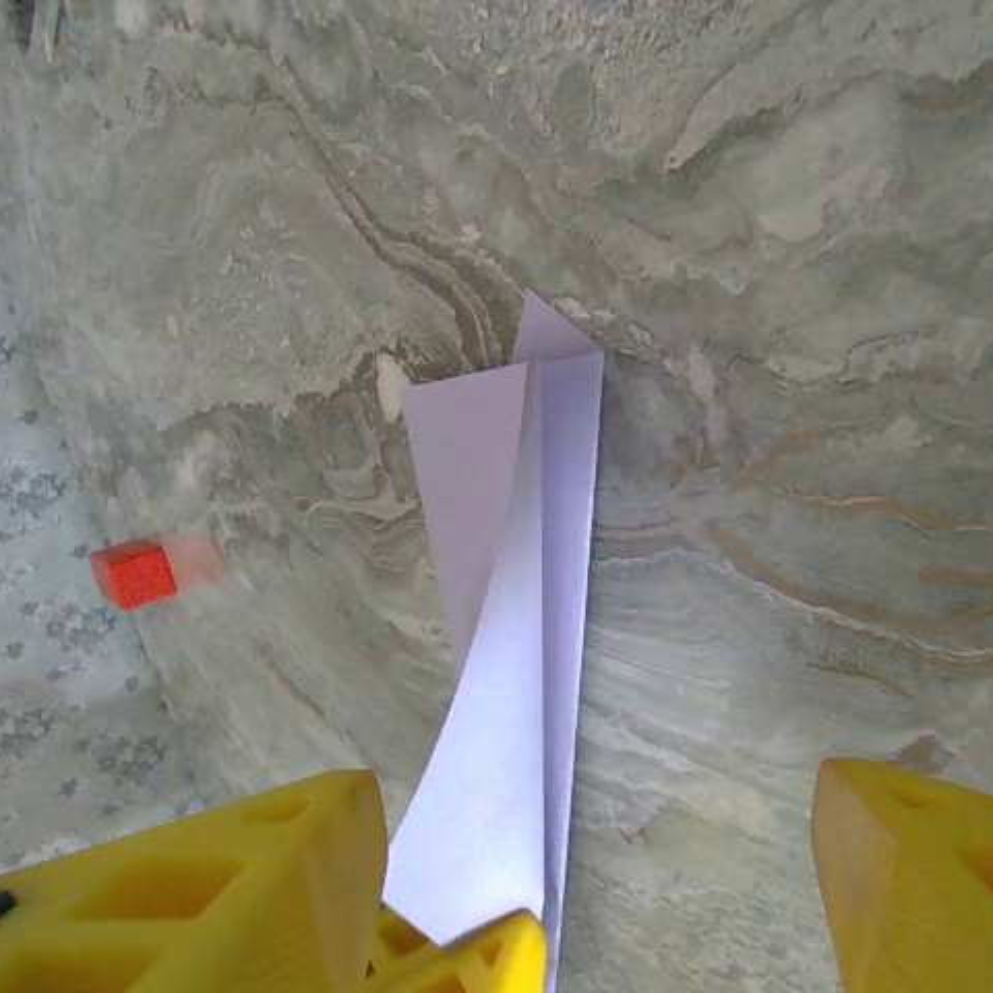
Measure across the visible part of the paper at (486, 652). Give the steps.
Real size ~ 13.0 cm
Endpoints: (469, 932), (505, 367)
Size in pixels = sqrt((505 - 469)**2 + (932 - 367)**2) = 566 px
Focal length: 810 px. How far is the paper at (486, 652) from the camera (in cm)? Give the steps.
Distance = focal length * real size / size in pixels = 810 * 13.0 / 566 = 18.6 cm
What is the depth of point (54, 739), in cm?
62.2
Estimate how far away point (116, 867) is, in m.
0.070
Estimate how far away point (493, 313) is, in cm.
17.3
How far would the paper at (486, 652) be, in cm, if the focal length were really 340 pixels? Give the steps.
Distance = focal length * real size / size in pixels = 340 * 13.0 / 566 = 7.8 cm
